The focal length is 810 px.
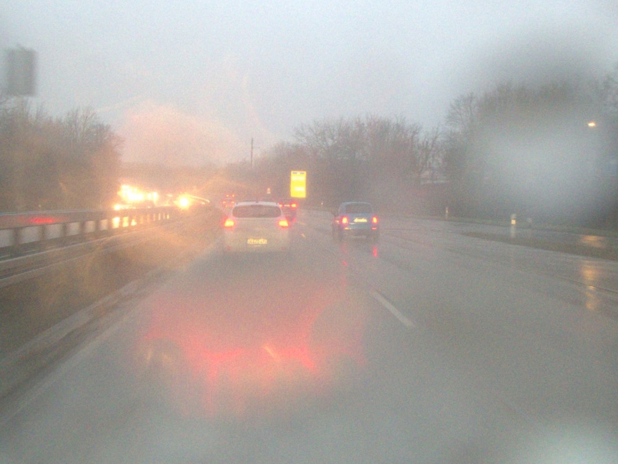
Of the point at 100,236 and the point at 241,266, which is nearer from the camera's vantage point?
the point at 100,236

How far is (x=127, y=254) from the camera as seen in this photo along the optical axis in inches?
813

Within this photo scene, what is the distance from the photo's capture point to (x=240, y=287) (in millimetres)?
18931

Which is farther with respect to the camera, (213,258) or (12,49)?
(213,258)

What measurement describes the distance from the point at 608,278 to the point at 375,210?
8.97 m

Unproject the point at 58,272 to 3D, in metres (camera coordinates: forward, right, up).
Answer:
(14.86, -4.62, -0.71)

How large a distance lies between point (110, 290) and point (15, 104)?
3.21 m

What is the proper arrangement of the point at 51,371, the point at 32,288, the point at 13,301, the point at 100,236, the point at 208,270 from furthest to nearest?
the point at 208,270 > the point at 100,236 > the point at 32,288 > the point at 13,301 > the point at 51,371

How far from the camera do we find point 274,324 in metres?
18.9

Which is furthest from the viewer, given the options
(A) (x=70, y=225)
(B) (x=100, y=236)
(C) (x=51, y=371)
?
(B) (x=100, y=236)

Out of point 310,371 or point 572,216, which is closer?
point 310,371

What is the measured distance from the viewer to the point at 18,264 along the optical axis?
31.6 feet

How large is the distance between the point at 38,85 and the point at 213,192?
7982mm

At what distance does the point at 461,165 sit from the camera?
73924 mm

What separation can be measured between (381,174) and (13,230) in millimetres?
21079

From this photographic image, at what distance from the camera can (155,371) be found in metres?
7.34

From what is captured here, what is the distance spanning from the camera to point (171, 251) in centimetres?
2299

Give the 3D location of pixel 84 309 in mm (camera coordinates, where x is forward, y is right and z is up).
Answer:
(10933, -3044, -996)

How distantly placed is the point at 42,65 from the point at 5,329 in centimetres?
415

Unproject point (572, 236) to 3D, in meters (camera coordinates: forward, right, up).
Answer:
(25.70, 8.35, -0.15)

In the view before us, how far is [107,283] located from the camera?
13902mm

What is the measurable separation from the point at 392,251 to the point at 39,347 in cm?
2336

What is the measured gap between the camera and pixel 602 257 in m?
25.5
